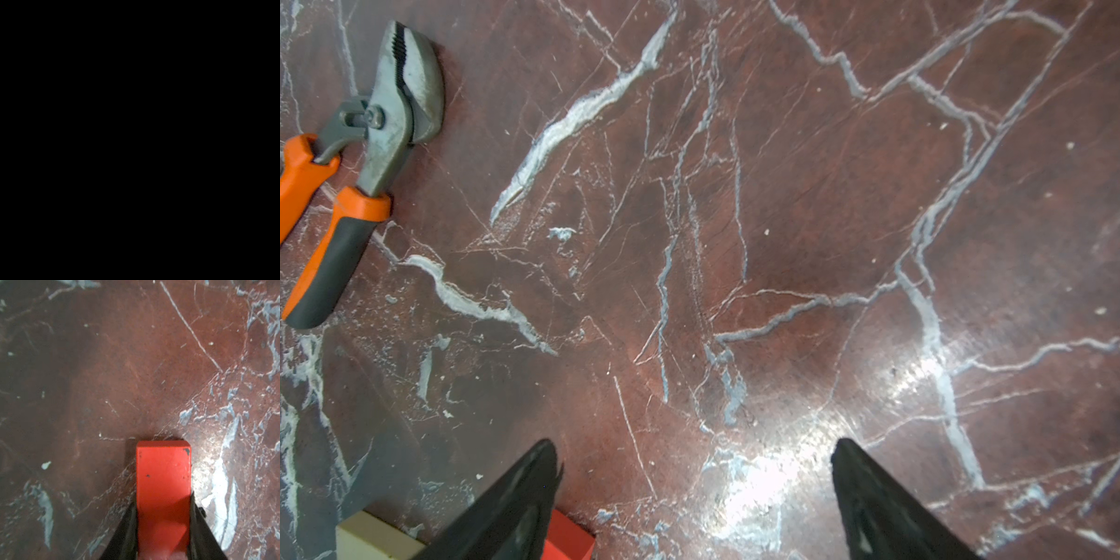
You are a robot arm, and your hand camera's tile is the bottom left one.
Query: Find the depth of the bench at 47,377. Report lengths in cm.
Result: around 9.6 cm
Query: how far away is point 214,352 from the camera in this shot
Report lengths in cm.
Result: around 9.2 cm
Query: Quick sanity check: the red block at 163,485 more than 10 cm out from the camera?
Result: no
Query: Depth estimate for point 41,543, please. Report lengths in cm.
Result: around 10.4 cm
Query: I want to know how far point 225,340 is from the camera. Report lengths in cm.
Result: around 9.1 cm
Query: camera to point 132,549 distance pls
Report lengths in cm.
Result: around 7.6 cm
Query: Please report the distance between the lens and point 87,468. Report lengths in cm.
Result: around 9.9 cm
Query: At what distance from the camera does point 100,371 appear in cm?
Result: around 9.5 cm
